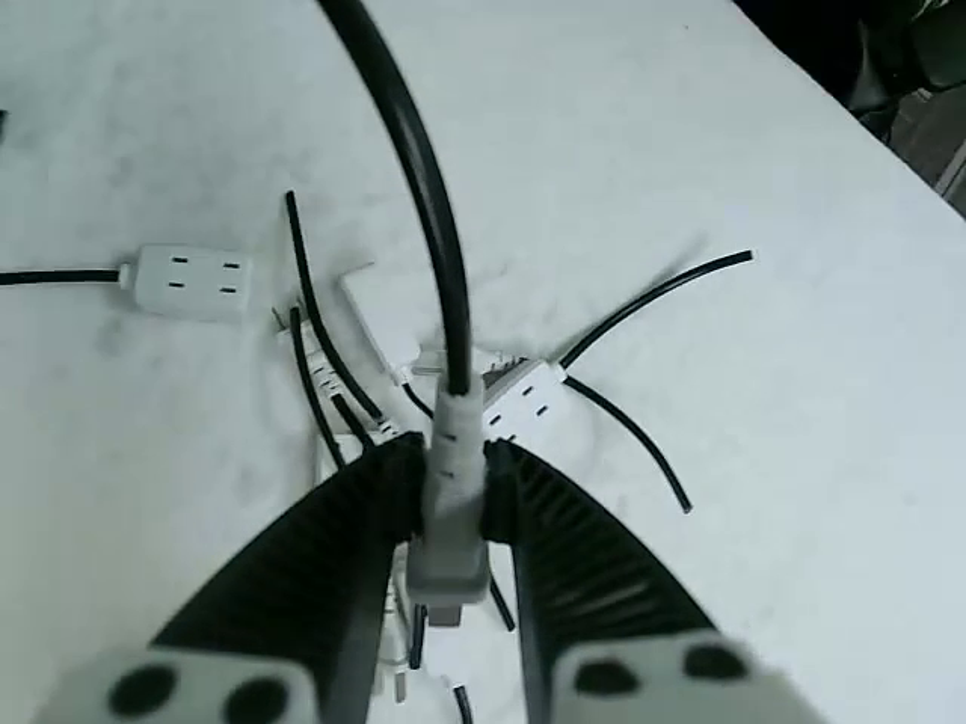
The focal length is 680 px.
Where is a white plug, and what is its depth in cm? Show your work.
Location: (189, 282)
Endpoints: (180, 317), (190, 246)
Span in the image = √((190 − 180)² + (317 − 246)²) = 72 px
True span ≈ 3.4 cm
Distance from the camera = focal length × true span ÷ span in the image = 680 × 3.4 ÷ 72 = 32.1 cm
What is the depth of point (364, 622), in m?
0.093
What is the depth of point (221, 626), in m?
0.082
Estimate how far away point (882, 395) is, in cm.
38.1
